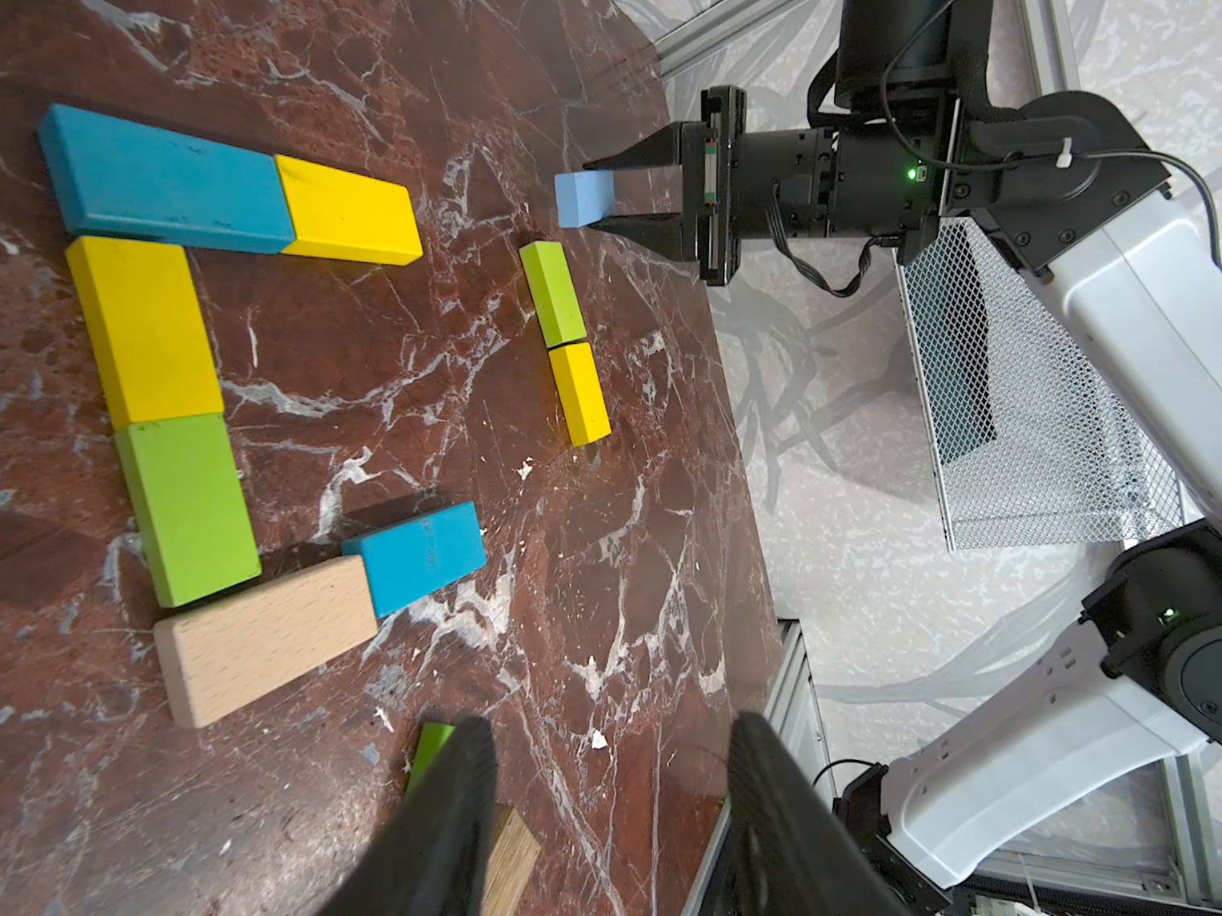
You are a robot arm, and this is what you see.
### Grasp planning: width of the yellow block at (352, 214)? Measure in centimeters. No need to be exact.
roughly 4 centimetres

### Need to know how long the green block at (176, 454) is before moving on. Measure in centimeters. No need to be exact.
Somewhere around 5 centimetres.

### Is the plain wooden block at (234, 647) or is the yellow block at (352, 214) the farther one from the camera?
The yellow block is farther.

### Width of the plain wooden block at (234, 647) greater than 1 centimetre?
Yep.

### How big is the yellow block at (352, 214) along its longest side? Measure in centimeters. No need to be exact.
Approximately 5 centimetres.

